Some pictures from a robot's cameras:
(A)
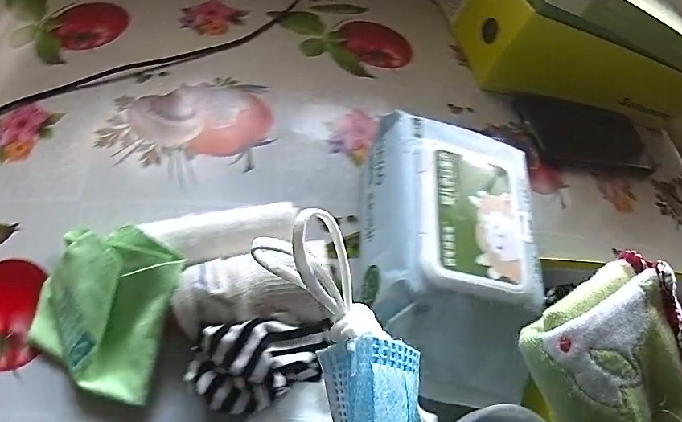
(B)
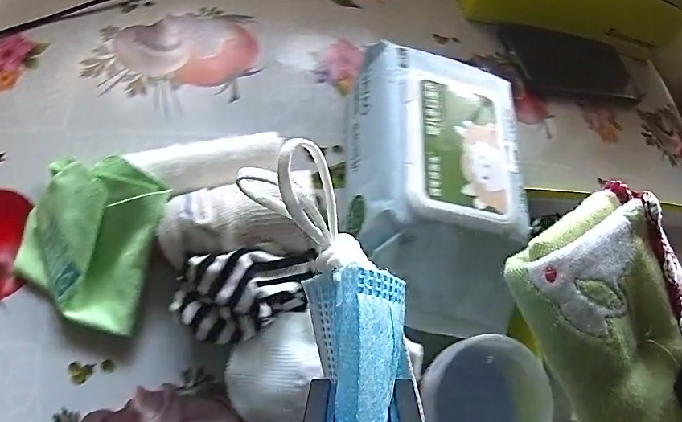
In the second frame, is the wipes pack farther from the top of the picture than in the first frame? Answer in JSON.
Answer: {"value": "no"}
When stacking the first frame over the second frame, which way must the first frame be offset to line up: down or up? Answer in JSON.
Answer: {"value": "up"}
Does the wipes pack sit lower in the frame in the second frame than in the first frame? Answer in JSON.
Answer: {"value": "no"}
